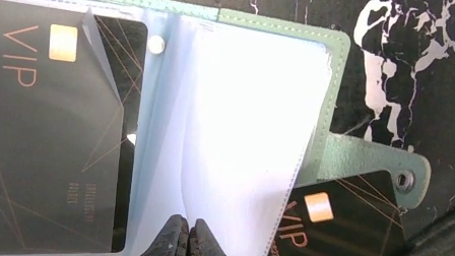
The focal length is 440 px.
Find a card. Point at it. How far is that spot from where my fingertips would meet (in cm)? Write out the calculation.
Where the fingertips would meet: at (187, 227), depth ≈ 14.9 cm
Card: at (60, 58), depth ≈ 15.3 cm
Ahead = object depth − fingertip depth = 15.3 − 14.9 = 0.4 cm
Right of the fingertips ≈ -4.4 cm
Down from the fingertips ≈ -5.8 cm
Total distance = √(ahead² + right² + down²) = √(0.4² + (-4.4)² + (-5.8)²) = 7.3 cm
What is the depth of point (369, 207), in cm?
16.4
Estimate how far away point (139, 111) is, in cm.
16.3
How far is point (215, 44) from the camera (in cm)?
15.6
